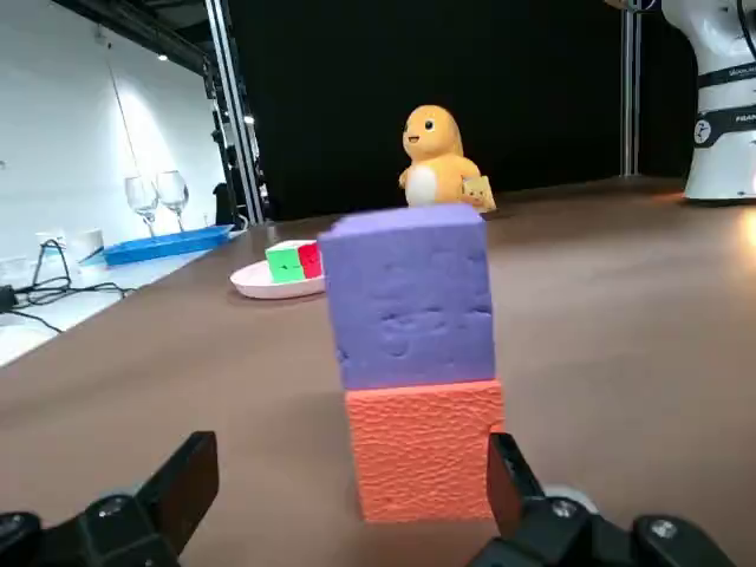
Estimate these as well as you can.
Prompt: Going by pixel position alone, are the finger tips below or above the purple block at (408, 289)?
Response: below

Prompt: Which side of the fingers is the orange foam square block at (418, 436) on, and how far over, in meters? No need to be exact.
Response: 0.02 meters right

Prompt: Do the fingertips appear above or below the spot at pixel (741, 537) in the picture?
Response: above

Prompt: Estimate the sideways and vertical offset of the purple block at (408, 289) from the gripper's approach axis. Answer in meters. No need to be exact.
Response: 0.02 meters right / 0.05 meters up

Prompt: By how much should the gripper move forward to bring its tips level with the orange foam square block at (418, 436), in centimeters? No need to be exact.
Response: approx. 2 centimeters

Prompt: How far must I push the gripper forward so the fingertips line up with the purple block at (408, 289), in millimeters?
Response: approx. 16 millimeters

